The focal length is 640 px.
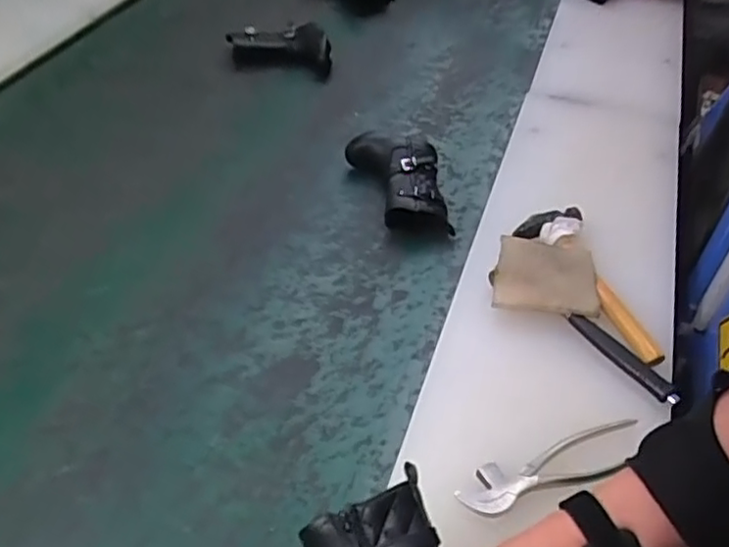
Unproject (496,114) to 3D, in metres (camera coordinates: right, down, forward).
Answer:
(0.224, -0.270, 1.078)

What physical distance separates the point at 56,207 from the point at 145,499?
1.568 ft

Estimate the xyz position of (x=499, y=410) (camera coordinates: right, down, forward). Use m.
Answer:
(0.135, 0.137, 0.635)

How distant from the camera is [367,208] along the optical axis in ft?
3.07

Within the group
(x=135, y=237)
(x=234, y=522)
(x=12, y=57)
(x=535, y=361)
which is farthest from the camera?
(x=12, y=57)

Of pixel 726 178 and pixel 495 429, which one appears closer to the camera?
pixel 495 429

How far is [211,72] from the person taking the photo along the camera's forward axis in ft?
3.88

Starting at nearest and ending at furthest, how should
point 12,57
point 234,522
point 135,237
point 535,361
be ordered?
point 234,522 < point 535,361 < point 135,237 < point 12,57

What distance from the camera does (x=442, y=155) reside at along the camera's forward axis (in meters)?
1.02

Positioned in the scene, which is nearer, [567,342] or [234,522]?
[234,522]

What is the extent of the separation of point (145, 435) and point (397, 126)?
653mm

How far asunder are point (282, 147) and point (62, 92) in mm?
396

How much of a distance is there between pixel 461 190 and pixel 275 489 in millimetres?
526

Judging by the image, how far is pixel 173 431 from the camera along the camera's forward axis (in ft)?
2.23

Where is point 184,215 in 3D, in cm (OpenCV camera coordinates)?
(-25.6, -8.3, 92.4)

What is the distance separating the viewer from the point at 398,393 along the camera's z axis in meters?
0.70

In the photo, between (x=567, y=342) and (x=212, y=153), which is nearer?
(x=567, y=342)

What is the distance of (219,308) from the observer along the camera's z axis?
79.7cm

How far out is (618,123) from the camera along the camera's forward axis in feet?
3.44

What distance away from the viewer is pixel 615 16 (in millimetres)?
1254

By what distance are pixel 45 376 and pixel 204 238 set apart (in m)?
0.28

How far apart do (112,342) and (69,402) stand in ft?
0.27

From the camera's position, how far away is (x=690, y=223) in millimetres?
1057
